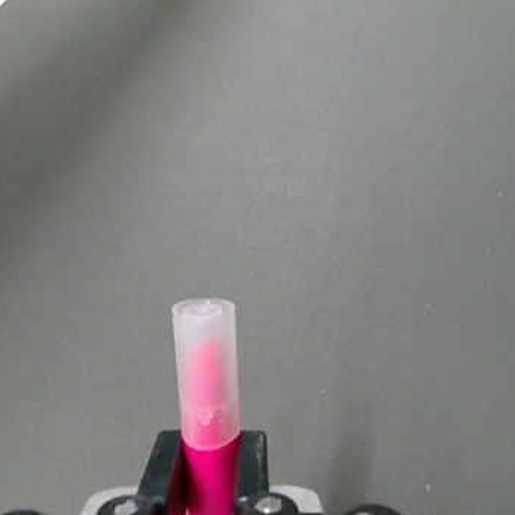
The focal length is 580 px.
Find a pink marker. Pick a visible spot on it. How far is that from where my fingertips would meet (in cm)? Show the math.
Where the fingertips would meet: at (214, 492), depth ~ 16.4 cm
Pink marker: at (204, 323), depth ~ 13.0 cm
Forward = object depth - fingertip depth = 13.0 - 16.4 = -3.4 cm
Right of the fingertips ~ 0.0 cm
Down from the fingertips ~ -5.1 cm
Total distance = sqrt(forward**2 + right**2 + down**2) = sqrt((-3.4)**2 + 0.0**2 + (-5.1)**2) = 6.1 cm
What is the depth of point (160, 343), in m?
0.334
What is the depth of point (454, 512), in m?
0.261
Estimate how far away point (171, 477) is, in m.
0.137
